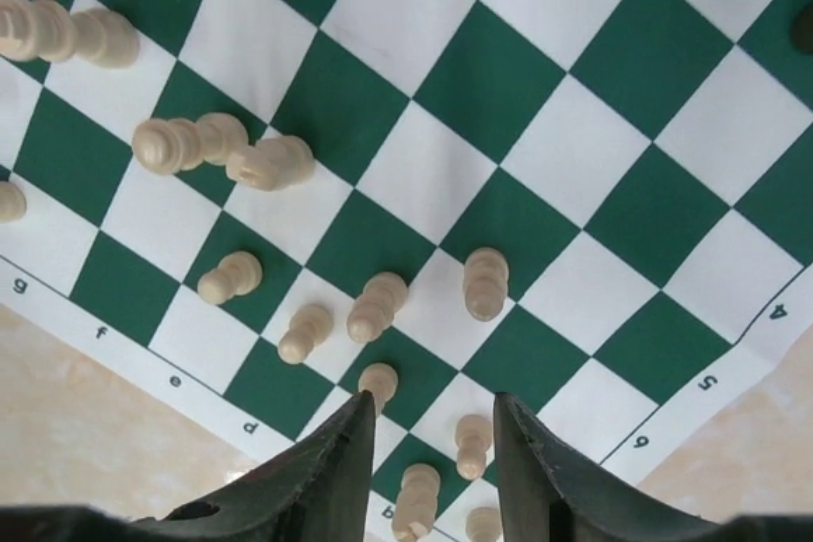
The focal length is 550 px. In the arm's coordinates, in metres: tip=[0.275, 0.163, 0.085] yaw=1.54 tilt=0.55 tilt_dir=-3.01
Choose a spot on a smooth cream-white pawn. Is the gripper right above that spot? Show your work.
Smooth cream-white pawn: at (415, 503)
Where the gripper would land: (455, 321)
Offset right in the image ≈ -0.013 m
Offset up in the image ≈ -0.071 m
Image right, in the arm's axes = (cos(yaw), sin(yaw)) = (cos(1.54), sin(1.54)) = (0.031, 1.000)
Image up, in the arm's axes = (-sin(yaw), cos(yaw)) = (-1.000, 0.031)
Move = offset right × image right + offset up × image up = -0.013 × (0.031, 1.000) + (-0.071) × (-1.000, 0.031) = (0.071, -0.015) m
New position = tip + move = (0.275, 0.163) + (0.071, -0.015) = (0.346, 0.148) m
Distance to move = √(0.071² + (-0.015)²) = 0.073 m
Lined up (within 0.02 m)? 0.073 ≥ 0.02, so no
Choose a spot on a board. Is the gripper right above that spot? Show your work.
Board: at (677, 178)
Where the gripper would land: (455, 321)
Offset right in the image ≈ 0.076 m
Offset up in the image ≈ 0.056 m
Image right, in the arm's axes = (cos(yaw), sin(yaw)) = (cos(1.54), sin(1.54)) = (0.031, 1.000)
Image up, in the arm's axes = (-sin(yaw), cos(yaw)) = (-1.000, 0.031)
Move = offset right × image right + offset up × image up = 0.076 × (0.031, 1.000) + 0.056 × (-1.000, 0.031) = (-0.054, 0.078) m
New position = tip + move = (0.275, 0.163) + (-0.054, 0.078) = (0.221, 0.241) m
Distance to move = √((-0.054)² + 0.078²) = 0.095 m
Lined up (within 0.02 m)? 0.095 ≥ 0.02, so no
